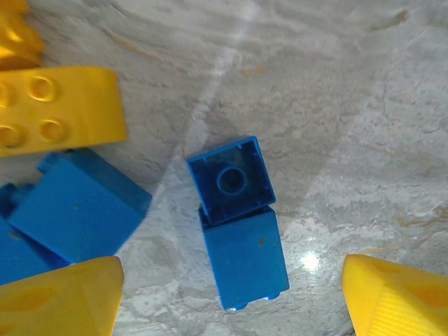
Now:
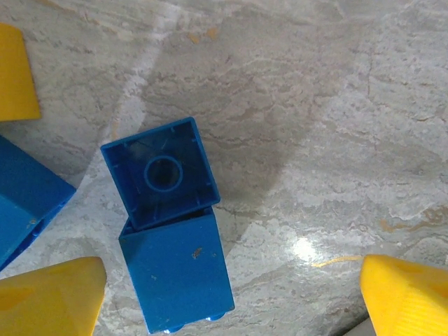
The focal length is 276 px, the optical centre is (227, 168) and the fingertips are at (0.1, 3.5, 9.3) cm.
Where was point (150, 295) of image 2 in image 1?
[225, 276]
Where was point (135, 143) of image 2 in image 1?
[211, 158]
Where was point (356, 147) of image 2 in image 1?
[376, 156]
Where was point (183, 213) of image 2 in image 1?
[248, 212]
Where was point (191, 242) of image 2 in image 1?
[257, 234]
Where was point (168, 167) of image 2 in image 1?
[234, 176]
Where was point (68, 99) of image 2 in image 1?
[148, 124]
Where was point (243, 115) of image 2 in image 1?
[284, 132]
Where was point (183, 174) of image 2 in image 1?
[246, 181]
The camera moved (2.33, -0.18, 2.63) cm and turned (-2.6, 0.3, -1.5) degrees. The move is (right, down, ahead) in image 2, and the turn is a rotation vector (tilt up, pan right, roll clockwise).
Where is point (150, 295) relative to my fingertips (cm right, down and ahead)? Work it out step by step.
In image 1: (225, 276)
Lens distortion: small
Without the rotation = (225, 276) rotated by (2.6, -0.3, 1.5) degrees = (221, 262)
Disparity in x = 221 - 150 = 71 px
Pixels from centre = 221 - 227 = -6 px
Depth = (focal length * move right - pixels from centre * move ahead) / disparity = (276 * 2.33 - (-6) * 2.63) / 71 = (643.08 - (-15.78)) / 71 = 658.86 / 71 = 9.3 cm
Right of the camera = (x - centre x) * depth / focal length = (150 - 227) * 9.3 / 276 = -2.6 cm
Down from the camera = (y - centre y) * depth / focal length = (295 - 168) * 9.3 / 276 = 4.3 cm
Offset = (right, down, depth) - fingertips = (-2.6, 4.3, 9.3) - (0.1, 3.5, 9.3) = (-2.7, 0.8, 0.0) cm
Between the fingers? maybe
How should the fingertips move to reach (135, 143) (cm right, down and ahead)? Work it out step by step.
In image 1: (211, 158)
Lens distortion: small
Without the rotation = (211, 158) rotated by (2.6, -0.3, 1.5) degrees = (210, 145)
Disparity in x = 210 - 135 = 75 px
Pixels from centre = 210 - 227 = -17 px
Depth = (focal length * move right - pixels from centre * move ahead) / disparity = (276 * 2.33 - (-17) * 2.63) / 75 = (643.08 - (-44.71)) / 75 = 687.79 / 75 = 9.2 cm
Right of the camera = (x - centre x) * depth / focal length = (135 - 227) * 9.2 / 276 = -3.1 cm
Down from the camera = (y - centre y) * depth / focal length = (143 - 168) * 9.2 / 276 = -0.8 cm
Offset = (right, down, depth) - fingertips = (-3.1, -0.8, 9.2) - (0.1, 3.5, 9.3) = (-3.2, -4.3, -0.1) cm
Between the fingers? no
